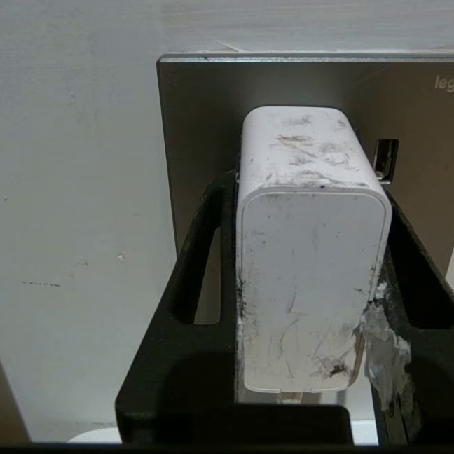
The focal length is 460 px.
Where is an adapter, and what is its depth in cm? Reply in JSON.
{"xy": [312, 287], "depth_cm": 9.8}
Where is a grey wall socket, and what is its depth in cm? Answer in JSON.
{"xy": [437, 133], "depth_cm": 12.4}
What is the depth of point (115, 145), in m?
0.13
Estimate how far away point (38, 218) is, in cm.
14.6
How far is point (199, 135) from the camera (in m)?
0.12
